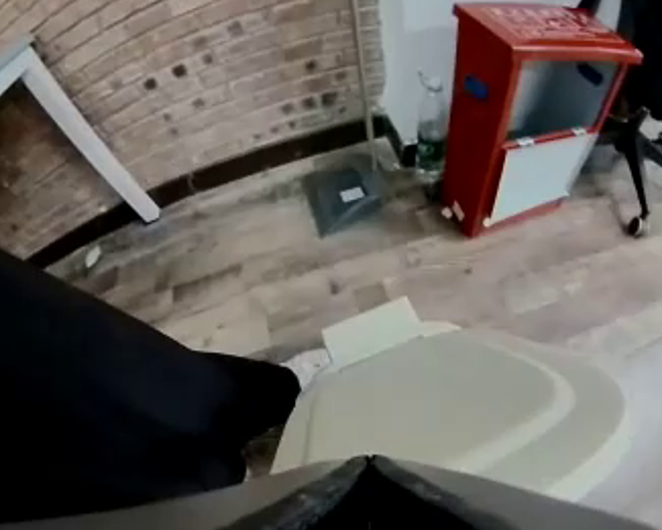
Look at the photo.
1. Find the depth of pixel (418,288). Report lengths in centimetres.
Depth: 76.8 cm.
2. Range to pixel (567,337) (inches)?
It's about 24.1 in away.
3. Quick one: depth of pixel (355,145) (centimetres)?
113.4 cm from the camera.
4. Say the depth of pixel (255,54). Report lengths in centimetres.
83.6 cm or so.
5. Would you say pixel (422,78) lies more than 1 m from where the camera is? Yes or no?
No
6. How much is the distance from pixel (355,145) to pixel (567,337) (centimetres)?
Roughly 94.6 cm in a straight line.
